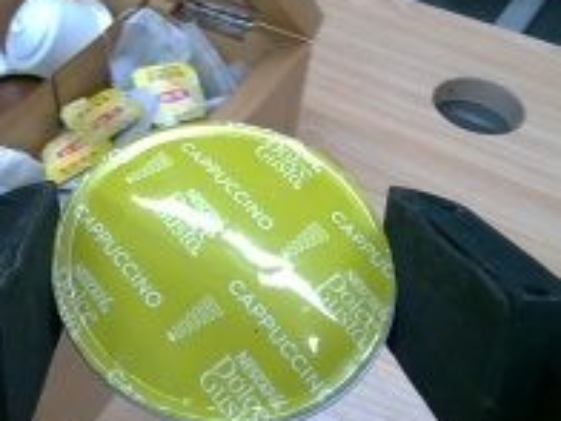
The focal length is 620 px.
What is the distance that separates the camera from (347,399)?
0.248 metres

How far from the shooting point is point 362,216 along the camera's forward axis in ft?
0.298

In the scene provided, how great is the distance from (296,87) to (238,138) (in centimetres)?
19.0

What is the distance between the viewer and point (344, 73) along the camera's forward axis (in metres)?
0.383

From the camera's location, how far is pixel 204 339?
77 millimetres

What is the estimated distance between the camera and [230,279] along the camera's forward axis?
0.265 ft

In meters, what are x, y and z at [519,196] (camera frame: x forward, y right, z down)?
(0.333, 0.116, -0.007)

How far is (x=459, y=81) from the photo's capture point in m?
0.389

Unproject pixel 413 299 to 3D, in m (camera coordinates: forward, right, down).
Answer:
(0.090, 0.018, 0.012)

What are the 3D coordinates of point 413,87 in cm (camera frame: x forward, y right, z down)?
(38.1, 7.5, -7.2)

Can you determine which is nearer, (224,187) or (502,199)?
(224,187)

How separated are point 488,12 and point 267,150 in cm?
174.5

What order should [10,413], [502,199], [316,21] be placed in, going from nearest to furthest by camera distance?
[10,413], [316,21], [502,199]

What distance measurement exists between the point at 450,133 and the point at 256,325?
0.983 ft

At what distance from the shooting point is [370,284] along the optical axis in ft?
0.280

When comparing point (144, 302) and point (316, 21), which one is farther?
point (316, 21)

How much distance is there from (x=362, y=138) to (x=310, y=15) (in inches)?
4.10

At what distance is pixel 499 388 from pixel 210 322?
0.034 m

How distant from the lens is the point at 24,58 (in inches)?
10.35

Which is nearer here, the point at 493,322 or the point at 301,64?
the point at 493,322

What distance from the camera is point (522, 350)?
74mm

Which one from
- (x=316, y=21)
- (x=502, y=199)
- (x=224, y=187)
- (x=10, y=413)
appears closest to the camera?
(x=10, y=413)
